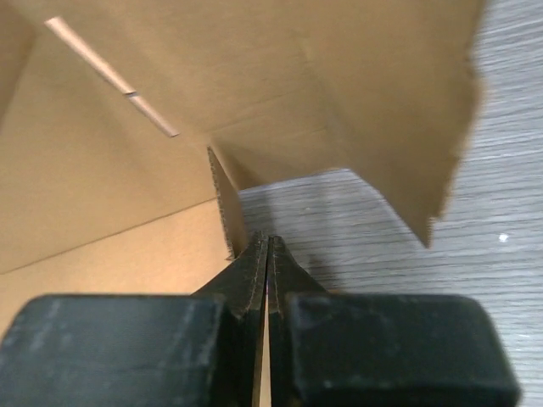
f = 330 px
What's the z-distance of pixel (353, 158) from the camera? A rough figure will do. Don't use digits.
sixteen centimetres
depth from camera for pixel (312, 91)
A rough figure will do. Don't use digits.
twelve centimetres
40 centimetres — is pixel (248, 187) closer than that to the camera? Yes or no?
yes
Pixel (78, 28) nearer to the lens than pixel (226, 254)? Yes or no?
yes
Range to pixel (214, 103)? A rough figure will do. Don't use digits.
twelve centimetres
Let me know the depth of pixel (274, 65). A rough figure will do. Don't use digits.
eleven centimetres
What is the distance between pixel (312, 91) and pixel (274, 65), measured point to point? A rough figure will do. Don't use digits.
two centimetres
